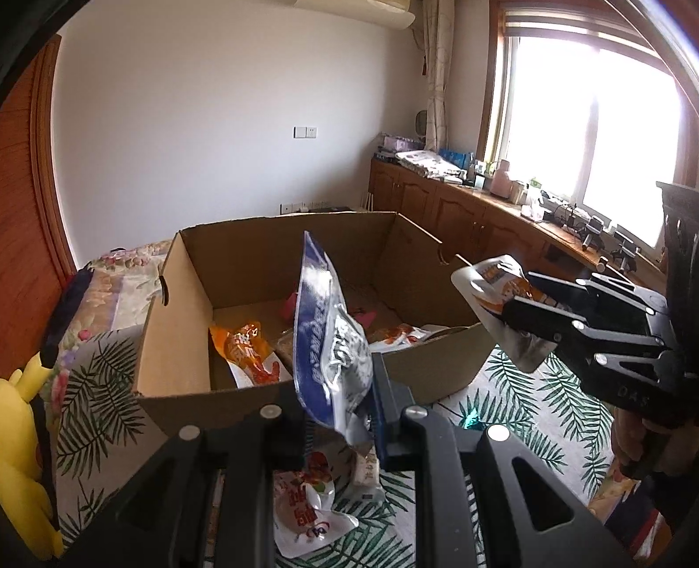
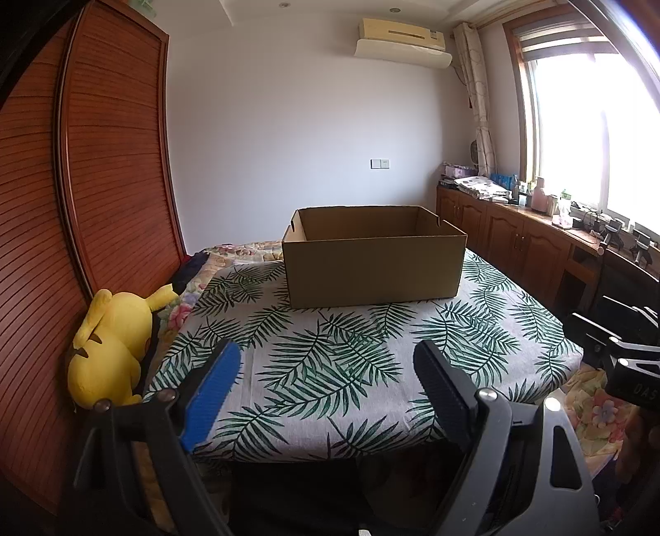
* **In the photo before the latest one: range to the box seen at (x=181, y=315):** 222 mm
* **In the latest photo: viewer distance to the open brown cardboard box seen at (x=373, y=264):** 392 mm
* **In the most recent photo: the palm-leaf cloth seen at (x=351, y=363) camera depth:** 311 mm
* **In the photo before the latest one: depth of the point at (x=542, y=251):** 1030 mm
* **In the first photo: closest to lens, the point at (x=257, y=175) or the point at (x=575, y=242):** the point at (x=575, y=242)
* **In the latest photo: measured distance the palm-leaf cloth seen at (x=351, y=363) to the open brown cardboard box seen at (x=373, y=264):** 158 mm
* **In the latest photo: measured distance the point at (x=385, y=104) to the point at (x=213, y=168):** 1639 mm
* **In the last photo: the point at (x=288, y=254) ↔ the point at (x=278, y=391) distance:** 201 mm
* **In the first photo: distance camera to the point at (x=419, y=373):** 194 mm
